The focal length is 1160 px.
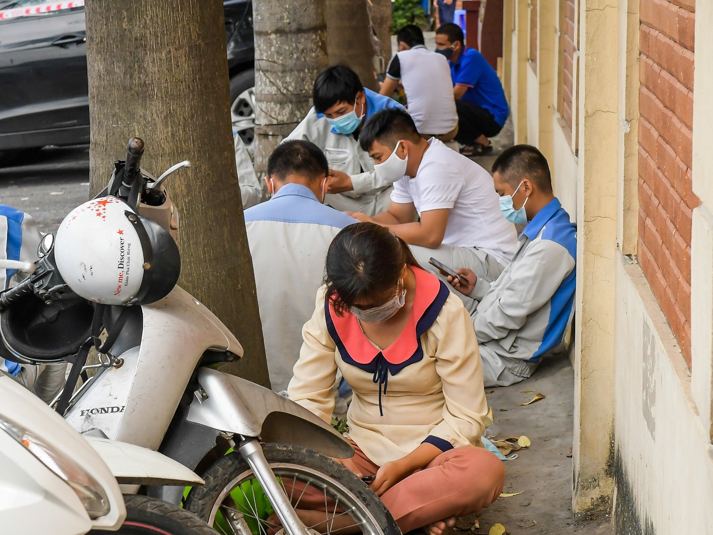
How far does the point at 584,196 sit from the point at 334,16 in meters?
5.41

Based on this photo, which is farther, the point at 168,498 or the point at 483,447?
the point at 483,447

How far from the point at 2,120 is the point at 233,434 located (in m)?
7.86

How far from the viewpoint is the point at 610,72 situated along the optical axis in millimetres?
4014

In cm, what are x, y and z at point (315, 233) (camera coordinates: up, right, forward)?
(15, -18, 503)

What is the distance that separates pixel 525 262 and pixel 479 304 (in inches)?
17.1

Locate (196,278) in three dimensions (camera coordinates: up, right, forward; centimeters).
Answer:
(-4, -58, 417)

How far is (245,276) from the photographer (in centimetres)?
431

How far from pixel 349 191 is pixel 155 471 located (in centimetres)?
425

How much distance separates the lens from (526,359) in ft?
18.2

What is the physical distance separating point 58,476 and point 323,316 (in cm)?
157

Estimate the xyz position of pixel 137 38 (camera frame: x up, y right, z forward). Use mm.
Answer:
(780, -744, 3928)

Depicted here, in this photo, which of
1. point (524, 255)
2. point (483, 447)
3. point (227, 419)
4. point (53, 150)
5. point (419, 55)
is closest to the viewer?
point (227, 419)

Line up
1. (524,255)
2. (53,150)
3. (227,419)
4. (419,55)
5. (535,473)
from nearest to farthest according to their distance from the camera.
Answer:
1. (227,419)
2. (535,473)
3. (524,255)
4. (419,55)
5. (53,150)

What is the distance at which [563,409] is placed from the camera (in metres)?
5.21

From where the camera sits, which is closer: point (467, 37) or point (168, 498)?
point (168, 498)

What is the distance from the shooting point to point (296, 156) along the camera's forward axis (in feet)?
17.5

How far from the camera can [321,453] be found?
3291 millimetres

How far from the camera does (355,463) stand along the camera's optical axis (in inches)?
148

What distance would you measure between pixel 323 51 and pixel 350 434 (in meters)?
3.73

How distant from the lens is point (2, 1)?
10.3 meters

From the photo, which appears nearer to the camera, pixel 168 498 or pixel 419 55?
pixel 168 498

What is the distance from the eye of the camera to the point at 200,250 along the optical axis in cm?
414
